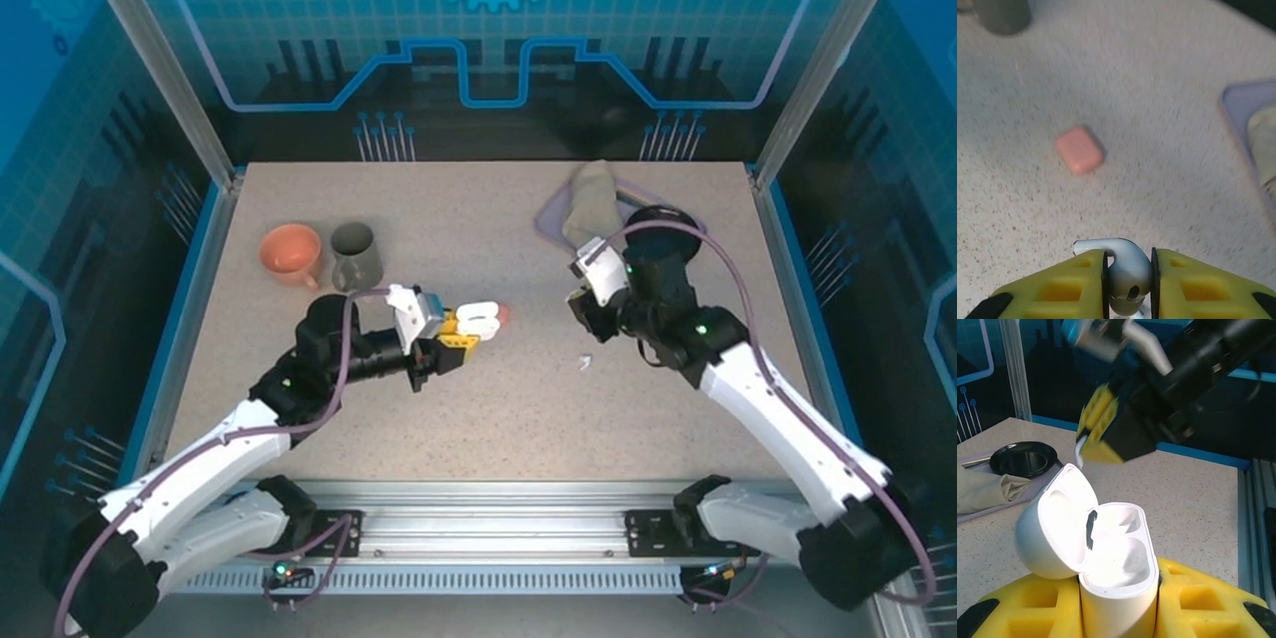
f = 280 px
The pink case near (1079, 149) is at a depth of 32.6 centimetres.
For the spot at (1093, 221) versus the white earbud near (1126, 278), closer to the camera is the white earbud near (1126, 278).
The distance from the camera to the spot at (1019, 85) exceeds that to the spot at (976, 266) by 10.5 centimetres.
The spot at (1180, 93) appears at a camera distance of 39.9 centimetres.
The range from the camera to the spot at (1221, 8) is 49.4 centimetres.
